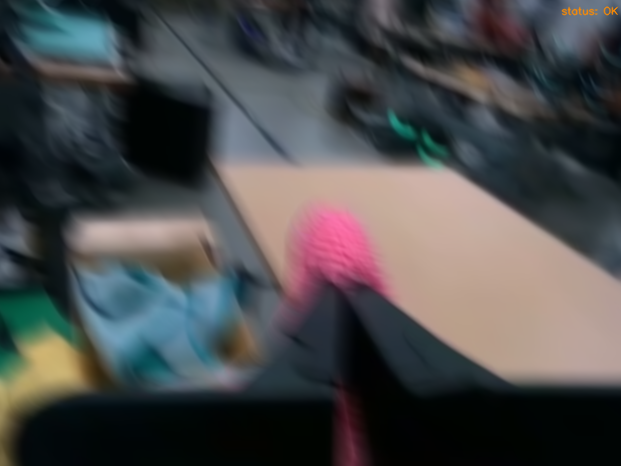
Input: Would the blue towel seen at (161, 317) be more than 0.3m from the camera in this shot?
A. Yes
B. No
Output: A. Yes
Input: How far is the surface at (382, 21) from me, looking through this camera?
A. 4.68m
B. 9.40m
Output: A. 4.68m
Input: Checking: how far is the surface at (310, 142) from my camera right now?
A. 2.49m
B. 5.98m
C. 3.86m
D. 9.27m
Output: C. 3.86m
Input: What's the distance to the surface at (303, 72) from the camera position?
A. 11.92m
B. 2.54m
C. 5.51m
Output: C. 5.51m
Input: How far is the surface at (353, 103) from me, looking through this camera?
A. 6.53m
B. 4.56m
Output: B. 4.56m
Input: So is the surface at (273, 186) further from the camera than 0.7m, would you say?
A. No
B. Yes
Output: B. Yes
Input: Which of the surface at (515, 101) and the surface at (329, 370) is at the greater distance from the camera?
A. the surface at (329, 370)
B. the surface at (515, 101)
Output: B. the surface at (515, 101)
